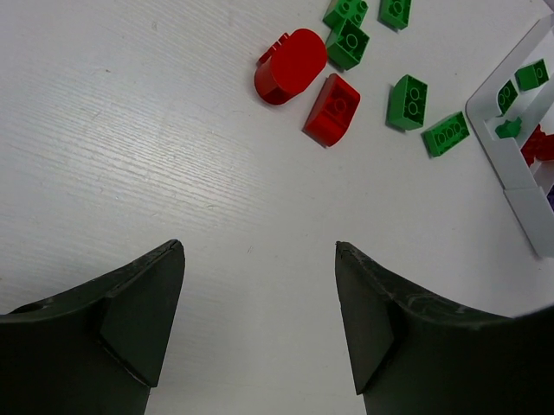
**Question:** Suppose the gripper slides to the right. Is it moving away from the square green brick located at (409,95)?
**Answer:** No.

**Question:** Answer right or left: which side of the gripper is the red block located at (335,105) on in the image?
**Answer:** Right.

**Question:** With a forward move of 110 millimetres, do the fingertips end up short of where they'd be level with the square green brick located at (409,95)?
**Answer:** Yes.

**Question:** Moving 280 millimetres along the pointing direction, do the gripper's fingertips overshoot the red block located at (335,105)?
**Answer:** Yes.

